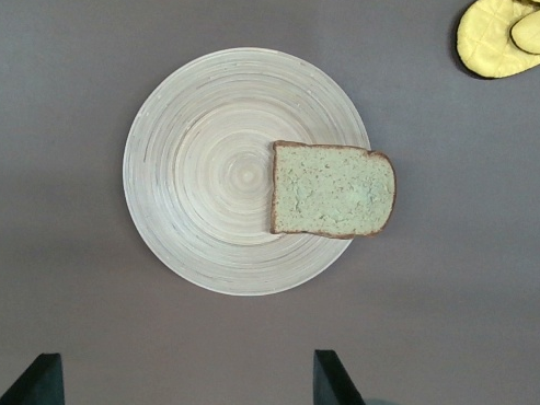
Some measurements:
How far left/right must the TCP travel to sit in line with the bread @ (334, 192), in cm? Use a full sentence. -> The horizontal offset in the image from the tool tip to the bread @ (334, 192) is 14.8 cm right.
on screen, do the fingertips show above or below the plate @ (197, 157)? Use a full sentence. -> The fingertips appear below the plate @ (197, 157) in the 2D image.
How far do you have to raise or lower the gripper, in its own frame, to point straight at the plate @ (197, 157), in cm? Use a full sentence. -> For the arm to point straight at the plate @ (197, 157), its up/down shift in gripper coordinates is 8.3 cm up.
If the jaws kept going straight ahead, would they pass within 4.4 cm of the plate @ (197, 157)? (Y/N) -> N
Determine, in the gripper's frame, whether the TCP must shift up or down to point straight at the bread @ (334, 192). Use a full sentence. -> For pointing at the bread @ (334, 192), the required vertical shift in the gripper frame is up.
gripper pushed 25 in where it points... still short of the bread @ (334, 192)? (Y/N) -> N
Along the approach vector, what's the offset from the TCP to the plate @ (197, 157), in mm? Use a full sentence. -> Moving straight along its axis, the tool tip reaches the level of the plate @ (197, 157) after 380 mm.
